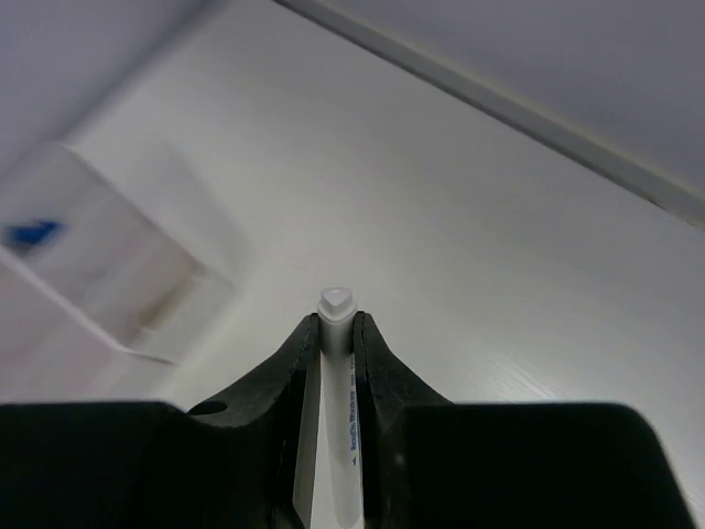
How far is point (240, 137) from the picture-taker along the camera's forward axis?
1.600 feet

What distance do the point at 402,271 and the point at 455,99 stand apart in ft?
0.67

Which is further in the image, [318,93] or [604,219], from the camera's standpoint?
[318,93]

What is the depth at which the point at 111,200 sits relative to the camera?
0.36 m

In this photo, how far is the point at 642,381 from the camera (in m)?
0.34

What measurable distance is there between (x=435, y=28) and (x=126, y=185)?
1.248 ft

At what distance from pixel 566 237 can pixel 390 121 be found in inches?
8.39

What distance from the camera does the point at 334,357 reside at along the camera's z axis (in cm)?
15.3

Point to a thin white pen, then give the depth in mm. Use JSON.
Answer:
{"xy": [335, 420], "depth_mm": 170}

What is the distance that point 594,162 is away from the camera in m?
0.42

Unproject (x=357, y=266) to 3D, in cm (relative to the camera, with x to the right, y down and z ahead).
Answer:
(0.3, -0.2, 41.3)

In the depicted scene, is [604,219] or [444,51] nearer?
[604,219]

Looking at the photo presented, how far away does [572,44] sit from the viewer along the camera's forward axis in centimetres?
36.3

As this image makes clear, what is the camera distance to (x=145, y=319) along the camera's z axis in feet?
1.33

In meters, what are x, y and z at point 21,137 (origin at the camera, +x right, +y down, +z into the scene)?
(-0.405, -0.159, 0.524)

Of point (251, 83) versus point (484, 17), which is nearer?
point (484, 17)

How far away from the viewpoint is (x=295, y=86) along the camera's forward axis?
1.647ft

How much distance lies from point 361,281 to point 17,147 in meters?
0.47
